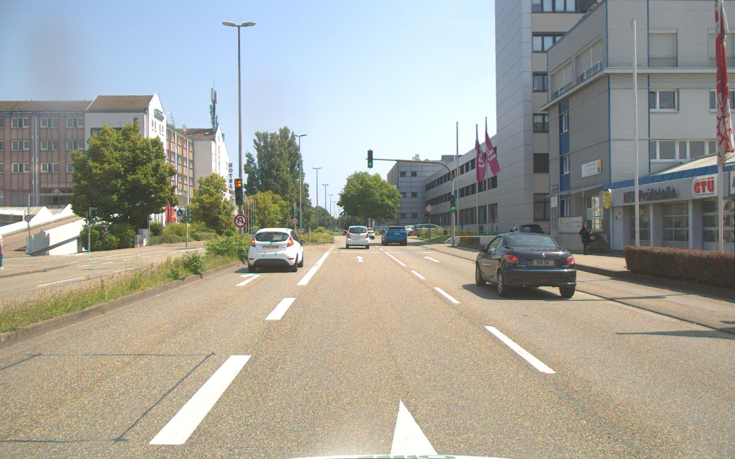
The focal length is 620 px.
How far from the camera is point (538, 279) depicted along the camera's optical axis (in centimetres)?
1255

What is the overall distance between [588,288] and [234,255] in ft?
47.3

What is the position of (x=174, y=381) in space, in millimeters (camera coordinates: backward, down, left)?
(-6097, 1464, 1962)

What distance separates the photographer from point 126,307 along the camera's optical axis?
11.6m

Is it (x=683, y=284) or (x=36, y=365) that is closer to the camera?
(x=36, y=365)

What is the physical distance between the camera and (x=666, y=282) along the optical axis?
15324 mm

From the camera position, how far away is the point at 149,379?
6.21 m

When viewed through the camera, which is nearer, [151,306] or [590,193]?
[151,306]

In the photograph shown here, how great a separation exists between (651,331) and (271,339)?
18.1 feet

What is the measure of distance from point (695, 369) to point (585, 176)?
34.6 m

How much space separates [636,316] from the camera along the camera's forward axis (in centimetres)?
1050

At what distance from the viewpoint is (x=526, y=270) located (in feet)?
41.4

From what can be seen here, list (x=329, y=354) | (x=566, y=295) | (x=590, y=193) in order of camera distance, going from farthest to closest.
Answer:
(x=590, y=193), (x=566, y=295), (x=329, y=354)

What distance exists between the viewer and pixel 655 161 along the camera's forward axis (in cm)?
3606

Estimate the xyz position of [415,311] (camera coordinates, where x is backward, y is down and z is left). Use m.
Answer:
(-11.14, 1.47, -0.77)

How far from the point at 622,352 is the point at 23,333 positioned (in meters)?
7.73

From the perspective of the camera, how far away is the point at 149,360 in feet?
23.4

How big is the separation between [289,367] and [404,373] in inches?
49.8

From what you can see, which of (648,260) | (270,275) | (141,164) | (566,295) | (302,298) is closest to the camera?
(302,298)

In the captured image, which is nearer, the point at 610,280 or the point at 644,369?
the point at 644,369

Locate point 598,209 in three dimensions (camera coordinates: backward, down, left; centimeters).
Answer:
(-4060, -105, -1477)

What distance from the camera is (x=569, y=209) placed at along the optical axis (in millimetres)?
43473

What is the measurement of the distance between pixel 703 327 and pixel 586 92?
32.4 meters
